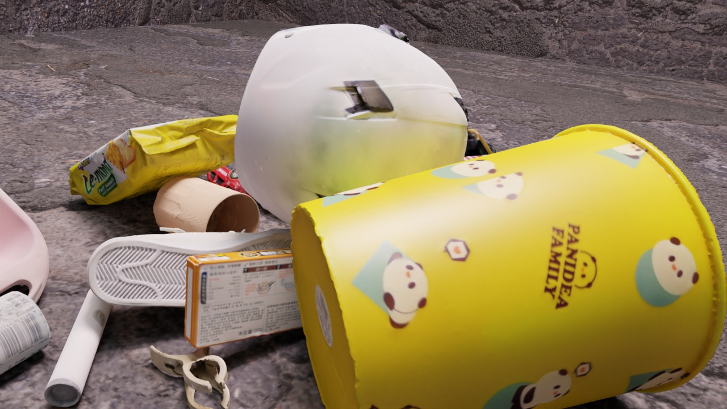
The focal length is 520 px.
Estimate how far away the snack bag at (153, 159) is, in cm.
70.7
